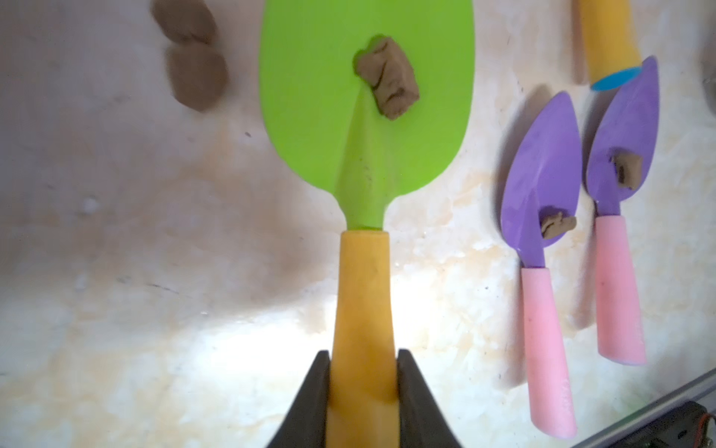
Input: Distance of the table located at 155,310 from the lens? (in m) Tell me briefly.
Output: The table located at 155,310 sits 0.127 metres from the camera.
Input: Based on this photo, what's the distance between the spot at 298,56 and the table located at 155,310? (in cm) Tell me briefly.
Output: The spot at 298,56 and the table located at 155,310 are 13.3 centimetres apart.
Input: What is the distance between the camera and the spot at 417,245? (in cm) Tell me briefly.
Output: Seen from the camera, the spot at 417,245 lies at a depth of 16.5 centimetres.
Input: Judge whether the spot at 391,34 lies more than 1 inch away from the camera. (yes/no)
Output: yes
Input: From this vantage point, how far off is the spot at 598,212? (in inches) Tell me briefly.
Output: From the viewpoint of this photo, the spot at 598,212 is 8.1 inches away.
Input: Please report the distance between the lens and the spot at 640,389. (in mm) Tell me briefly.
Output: Looking through the camera, the spot at 640,389 is about 247 millimetres away.
